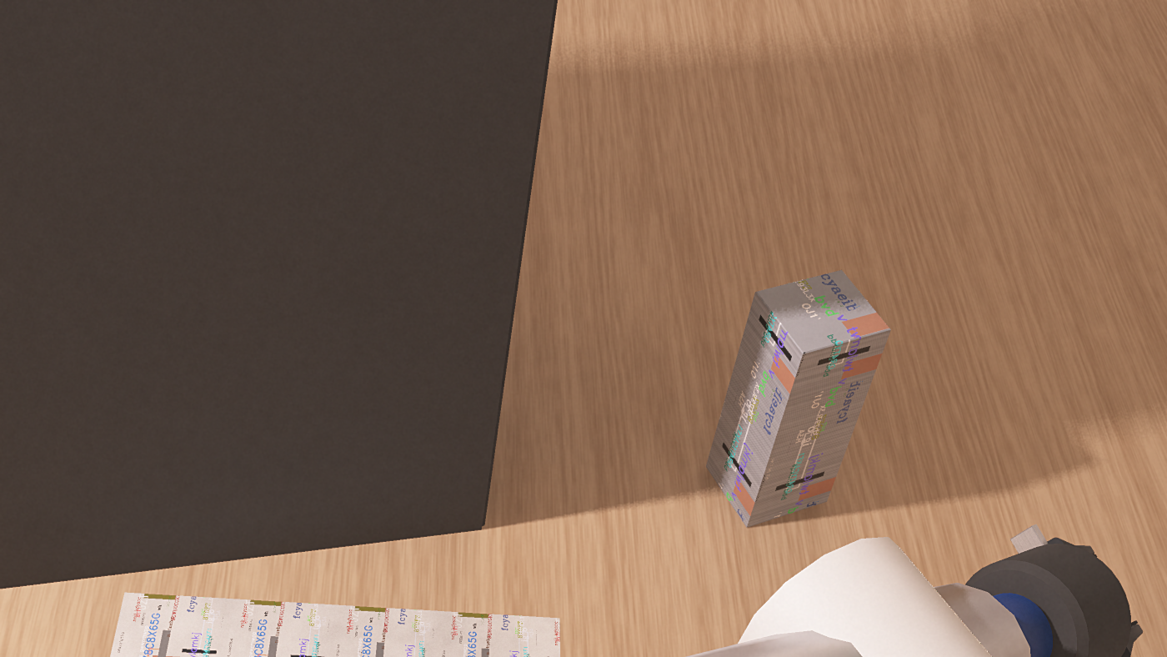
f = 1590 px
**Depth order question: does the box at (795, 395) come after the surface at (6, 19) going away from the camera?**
yes

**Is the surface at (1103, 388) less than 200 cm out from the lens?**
yes

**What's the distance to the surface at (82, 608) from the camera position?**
around 106.7 cm

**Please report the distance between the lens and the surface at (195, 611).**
around 107.7 cm

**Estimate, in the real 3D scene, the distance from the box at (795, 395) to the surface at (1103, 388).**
around 39.2 cm

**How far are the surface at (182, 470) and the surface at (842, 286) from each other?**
around 46.4 cm

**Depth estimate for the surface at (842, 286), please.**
around 111.4 cm

